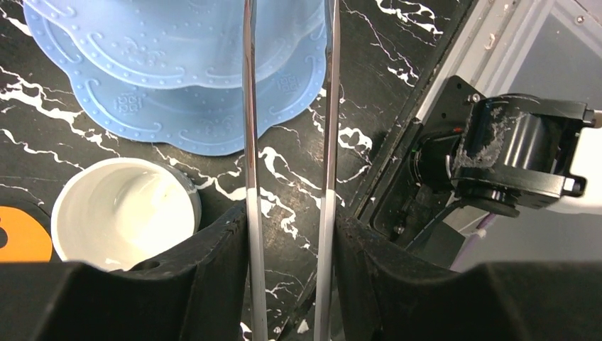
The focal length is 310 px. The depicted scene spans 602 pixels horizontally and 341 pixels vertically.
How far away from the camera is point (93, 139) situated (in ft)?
0.900

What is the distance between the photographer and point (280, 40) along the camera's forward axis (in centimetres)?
19.5

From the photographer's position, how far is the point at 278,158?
1.019 feet

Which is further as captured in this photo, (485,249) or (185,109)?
(485,249)

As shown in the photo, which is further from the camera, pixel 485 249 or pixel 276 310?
pixel 485 249

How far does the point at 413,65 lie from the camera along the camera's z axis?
343 millimetres

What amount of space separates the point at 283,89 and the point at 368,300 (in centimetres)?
25.5

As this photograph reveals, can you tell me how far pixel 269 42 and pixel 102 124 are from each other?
0.163 metres

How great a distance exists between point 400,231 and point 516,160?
0.150 m

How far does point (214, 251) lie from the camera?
0.087m

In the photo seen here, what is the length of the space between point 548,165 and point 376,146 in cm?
15.6

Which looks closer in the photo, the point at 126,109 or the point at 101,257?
the point at 101,257

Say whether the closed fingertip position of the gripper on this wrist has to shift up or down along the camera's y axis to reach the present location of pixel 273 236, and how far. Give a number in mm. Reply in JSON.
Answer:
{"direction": "down", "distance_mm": 45}

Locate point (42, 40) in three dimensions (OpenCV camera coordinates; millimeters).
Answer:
(-205, -108, 246)

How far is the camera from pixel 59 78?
0.269m

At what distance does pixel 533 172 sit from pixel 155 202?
29.8 centimetres

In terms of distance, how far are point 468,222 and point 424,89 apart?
0.534 feet

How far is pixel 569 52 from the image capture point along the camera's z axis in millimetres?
392

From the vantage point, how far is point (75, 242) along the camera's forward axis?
20.1 centimetres

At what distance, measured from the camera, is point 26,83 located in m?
0.263

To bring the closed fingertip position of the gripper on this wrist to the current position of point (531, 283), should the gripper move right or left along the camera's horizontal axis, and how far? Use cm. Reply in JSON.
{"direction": "right", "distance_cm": 2.8}

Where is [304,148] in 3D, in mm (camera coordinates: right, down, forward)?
(9, -25, 316)

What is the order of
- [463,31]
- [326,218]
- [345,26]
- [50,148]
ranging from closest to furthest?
1. [326,218]
2. [50,148]
3. [345,26]
4. [463,31]

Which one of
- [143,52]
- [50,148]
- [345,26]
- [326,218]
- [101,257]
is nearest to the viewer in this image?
[326,218]

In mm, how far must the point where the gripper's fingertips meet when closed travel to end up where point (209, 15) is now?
140

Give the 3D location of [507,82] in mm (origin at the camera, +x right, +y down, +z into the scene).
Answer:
(259, -111, 372)

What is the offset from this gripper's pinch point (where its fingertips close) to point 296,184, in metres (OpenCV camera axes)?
(0.003, -0.007, 0.165)
